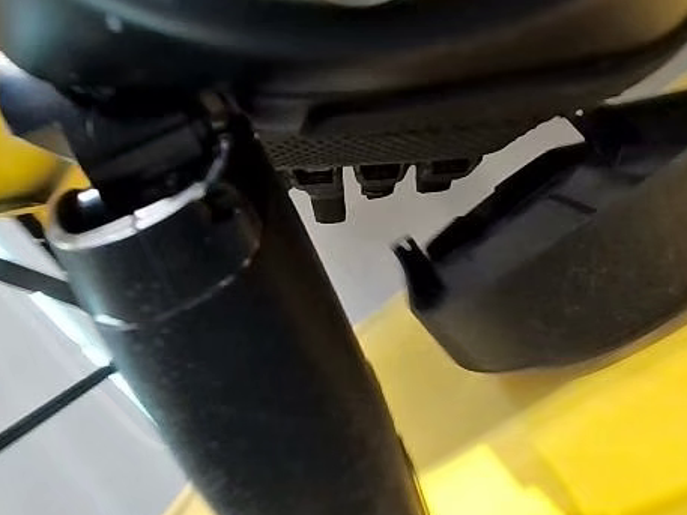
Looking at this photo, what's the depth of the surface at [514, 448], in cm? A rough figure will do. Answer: About 16 centimetres from the camera.
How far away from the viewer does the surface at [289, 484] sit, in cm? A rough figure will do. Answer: Around 7 centimetres.
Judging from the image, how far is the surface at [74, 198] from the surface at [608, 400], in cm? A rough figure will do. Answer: Best guess: 16 centimetres.
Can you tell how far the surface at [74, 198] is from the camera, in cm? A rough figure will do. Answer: Approximately 6 centimetres.
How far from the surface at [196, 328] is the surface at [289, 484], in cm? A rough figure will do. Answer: Around 3 centimetres.
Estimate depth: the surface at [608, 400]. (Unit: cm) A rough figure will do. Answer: It's roughly 15 centimetres from the lens.
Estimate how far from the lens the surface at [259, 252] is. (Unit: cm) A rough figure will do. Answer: Maybe 6 centimetres.
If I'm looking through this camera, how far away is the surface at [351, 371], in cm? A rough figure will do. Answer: Maybe 8 centimetres.
